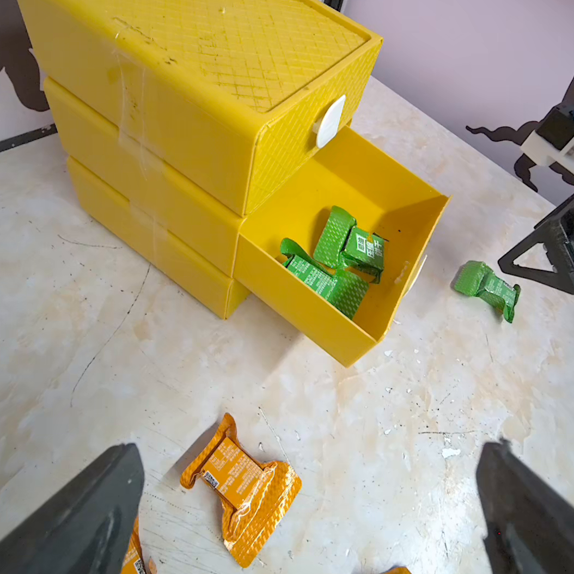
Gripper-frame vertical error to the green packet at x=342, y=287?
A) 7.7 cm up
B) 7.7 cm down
B) 7.7 cm down
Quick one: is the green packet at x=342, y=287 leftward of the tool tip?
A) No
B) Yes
A) No
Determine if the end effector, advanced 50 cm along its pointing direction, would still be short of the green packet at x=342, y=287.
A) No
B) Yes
A) No
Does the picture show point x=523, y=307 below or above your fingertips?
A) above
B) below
A) above
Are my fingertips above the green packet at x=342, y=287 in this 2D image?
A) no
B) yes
A) no
